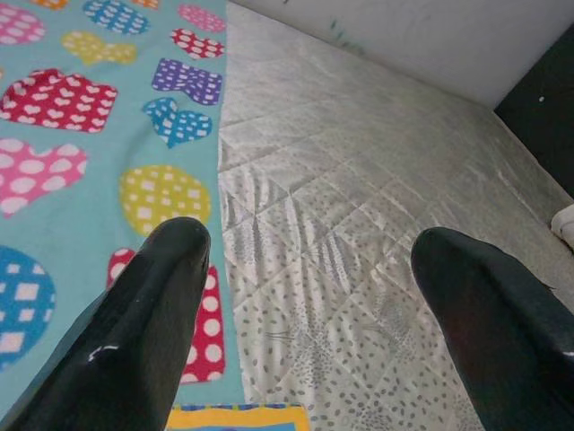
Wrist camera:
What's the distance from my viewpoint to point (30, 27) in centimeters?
63 centimetres

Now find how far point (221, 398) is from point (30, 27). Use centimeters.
69 centimetres

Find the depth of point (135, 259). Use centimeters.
8 centimetres

